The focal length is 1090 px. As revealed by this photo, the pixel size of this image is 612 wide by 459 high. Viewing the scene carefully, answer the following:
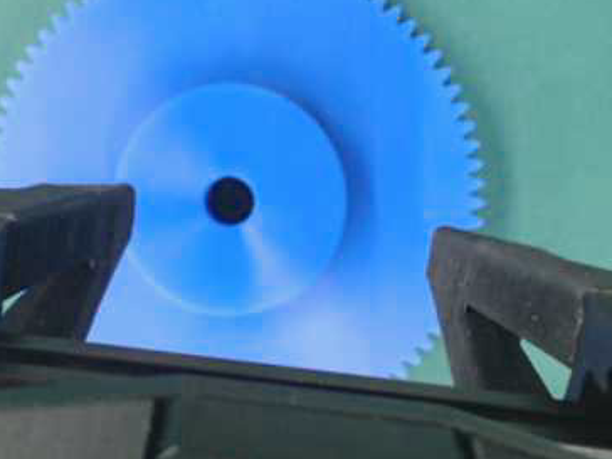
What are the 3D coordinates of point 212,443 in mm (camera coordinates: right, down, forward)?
(-8, 19, 95)

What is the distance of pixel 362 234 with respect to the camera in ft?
0.857

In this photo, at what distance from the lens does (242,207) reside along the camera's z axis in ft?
0.848

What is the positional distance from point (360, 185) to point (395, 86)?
0.96 inches

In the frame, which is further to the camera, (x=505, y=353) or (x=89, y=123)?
(x=89, y=123)

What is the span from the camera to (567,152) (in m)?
0.262

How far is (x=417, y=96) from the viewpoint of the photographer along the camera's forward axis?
256 mm

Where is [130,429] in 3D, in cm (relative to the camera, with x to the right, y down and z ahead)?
(-1.6, 1.8, 9.6)

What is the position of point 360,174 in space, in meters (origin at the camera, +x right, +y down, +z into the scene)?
(0.013, -0.013, 0.259)

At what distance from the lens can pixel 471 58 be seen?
0.853 ft

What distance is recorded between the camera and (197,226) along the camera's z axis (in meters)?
0.257

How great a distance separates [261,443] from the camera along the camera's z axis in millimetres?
96

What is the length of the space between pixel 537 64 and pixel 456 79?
0.062ft

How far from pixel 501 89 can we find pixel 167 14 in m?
0.080

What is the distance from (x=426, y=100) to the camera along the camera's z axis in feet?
0.842

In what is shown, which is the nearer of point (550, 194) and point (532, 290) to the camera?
point (532, 290)

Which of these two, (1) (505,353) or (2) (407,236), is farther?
(2) (407,236)

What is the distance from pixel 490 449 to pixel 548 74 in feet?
0.568

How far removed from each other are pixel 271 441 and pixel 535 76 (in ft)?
0.596

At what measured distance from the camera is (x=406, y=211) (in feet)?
0.853
